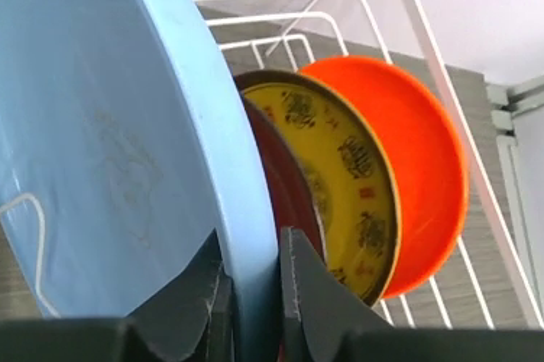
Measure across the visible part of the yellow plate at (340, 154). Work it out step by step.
Physical span ≈ 11.6 cm
Edge pixels: (287, 72), (390, 277)
Span in the image = √((390 - 287)² + (277 - 72)²) = 229 px
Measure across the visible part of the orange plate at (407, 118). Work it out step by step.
Physical span ≈ 12.5 cm
Edge pixels: (363, 57), (439, 265)
Span in the image = √((439 - 363)² + (265 - 57)²) = 221 px
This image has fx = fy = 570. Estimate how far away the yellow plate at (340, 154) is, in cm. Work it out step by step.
Depth = focal length × physical span / span in the image = 570 × 11.6 / 229 = 28.9 cm
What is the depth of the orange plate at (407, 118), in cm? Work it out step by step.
Depth = focal length × physical span / span in the image = 570 × 12.5 / 221 = 32.2 cm
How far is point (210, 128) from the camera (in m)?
0.104
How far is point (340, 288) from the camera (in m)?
0.097
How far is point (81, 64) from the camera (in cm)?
19.2
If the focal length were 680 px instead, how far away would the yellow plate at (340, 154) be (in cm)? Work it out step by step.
Depth = focal length × physical span / span in the image = 680 × 11.6 / 229 = 34.4 cm
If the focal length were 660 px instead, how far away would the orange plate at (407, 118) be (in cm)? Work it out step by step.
Depth = focal length × physical span / span in the image = 660 × 12.5 / 221 = 37.3 cm
